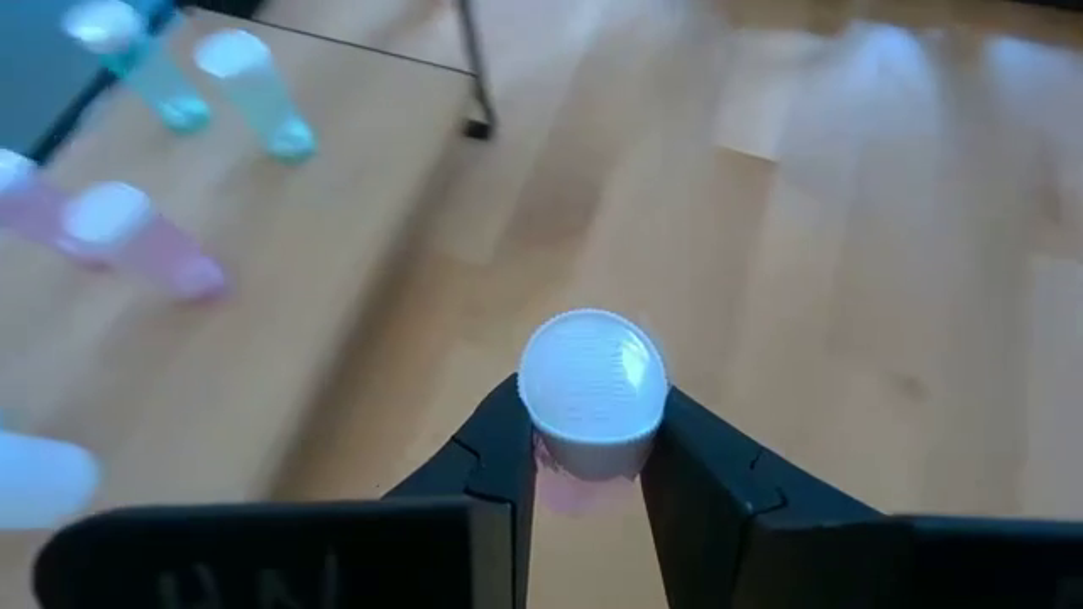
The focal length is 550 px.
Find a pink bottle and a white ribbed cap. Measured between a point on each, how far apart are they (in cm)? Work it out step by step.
Pink bottle: pixel (119, 229), depth ~ 20.2 cm
White ribbed cap: pixel (593, 369), depth ~ 9.1 cm
Offset across the image ~ 17.2 cm
Depth offset = 20.2 - 9.1 = 11.1 cm
Straight-line distance = sqrt(offset across the image**2 + depth offset**2) = sqrt(17.2**2 + 11.1**2) = 20.5 cm
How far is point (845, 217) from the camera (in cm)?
31.7
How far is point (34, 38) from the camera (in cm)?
163.2
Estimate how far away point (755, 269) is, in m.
0.305
